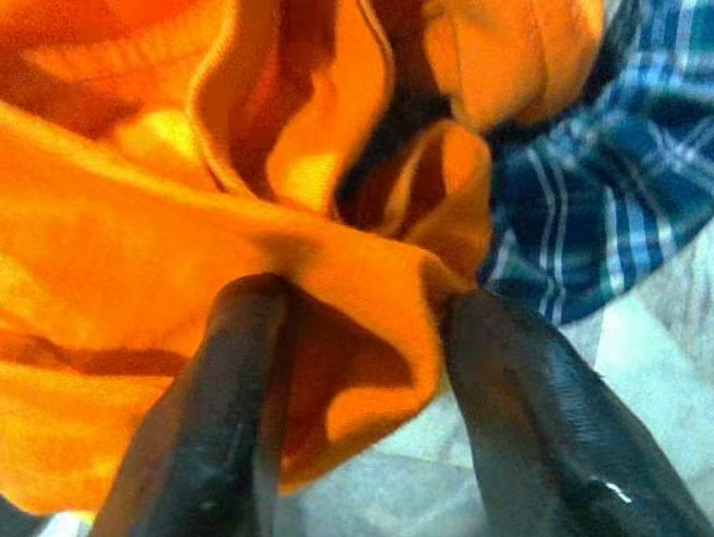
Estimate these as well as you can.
[request] camera to the surface at <570, 234> longer than camera to the surface at <346, 276>?
[reply] yes
[request] Can you tell how far the surface at <13, 455> is from the camera?
[reply] roughly 101 millimeters
[request] What distance separates the surface at <323, 370> from the surface at <13, 455>?
[reply] roughly 63 millimeters
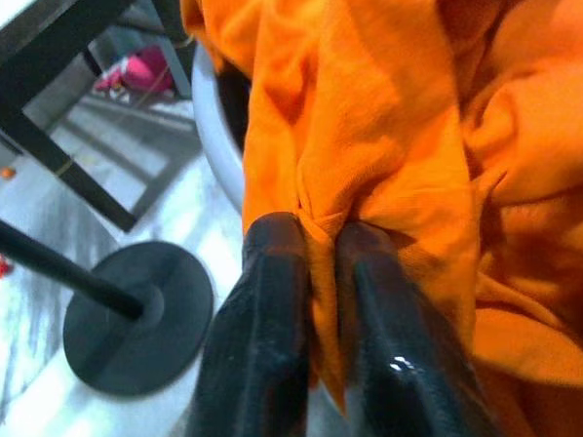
[request] camera to the surface at <421, 12> longer than camera to the surface at <168, 121>?
[reply] no
[request] Can you tell how far the surface at <114, 162> is from the camera?
[reply] roughly 970 millimeters
[request] What distance separates the surface at <421, 12> from the surface at <0, 297>?
[reply] roughly 1032 millimeters
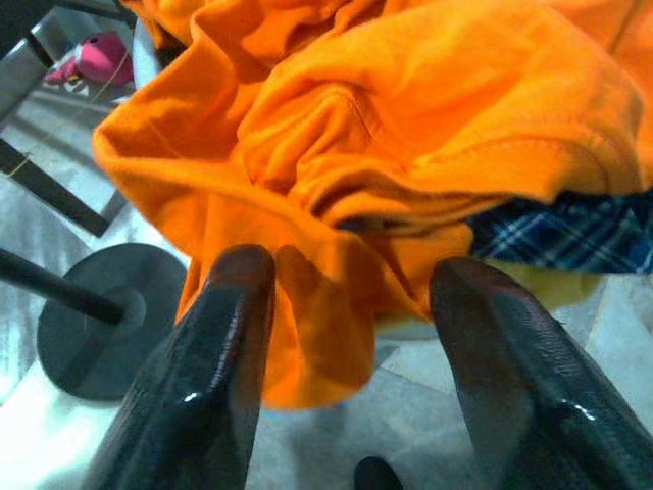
[request] camera to the surface at <637, 41> longer than camera to the surface at <71, 344>?
[reply] no
[request] Can you tell how far the surface at <104, 99> is from the camera?
[reply] roughly 990 millimeters
[request] What distance separates the surface at <104, 99> from the surface at <71, 344>?
[reply] roughly 586 millimeters
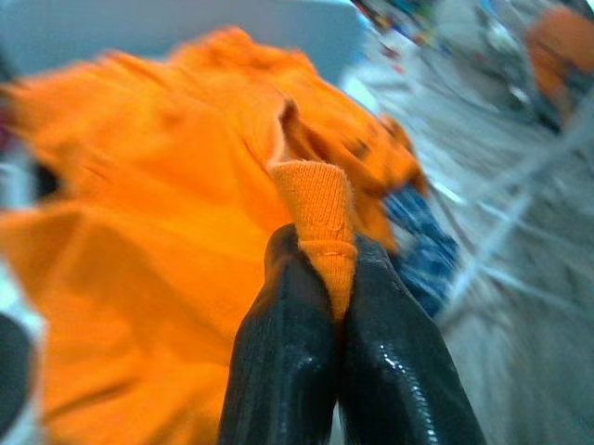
[request] camera to the surface at <106, 61> longer than camera to the surface at <528, 427>?
[reply] no
[request] Can you tell how far the surface at <551, 404> is from the camera?
[reply] roughly 864 millimeters
[request] What distance separates the surface at <528, 427> from the surface at <343, 325>?
[reply] roughly 1018 millimeters
